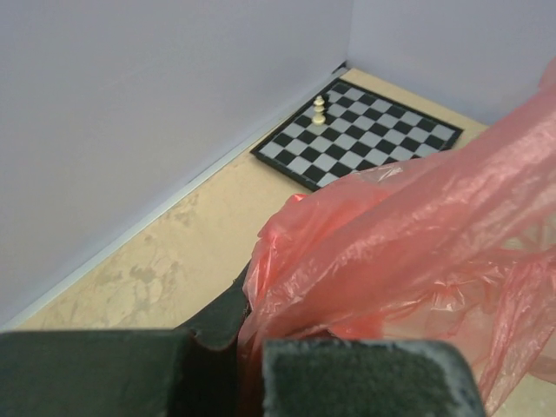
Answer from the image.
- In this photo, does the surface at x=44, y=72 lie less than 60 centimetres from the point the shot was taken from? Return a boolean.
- true
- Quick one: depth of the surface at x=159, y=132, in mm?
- Roughly 583 millimetres.
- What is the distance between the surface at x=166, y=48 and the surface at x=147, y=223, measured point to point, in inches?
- Straight line: 12.1 inches.
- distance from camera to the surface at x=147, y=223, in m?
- About 0.631 metres from the camera.
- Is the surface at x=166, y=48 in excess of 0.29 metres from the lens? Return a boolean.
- true
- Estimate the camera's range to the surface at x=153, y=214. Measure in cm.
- Estimated at 64.3 centimetres.
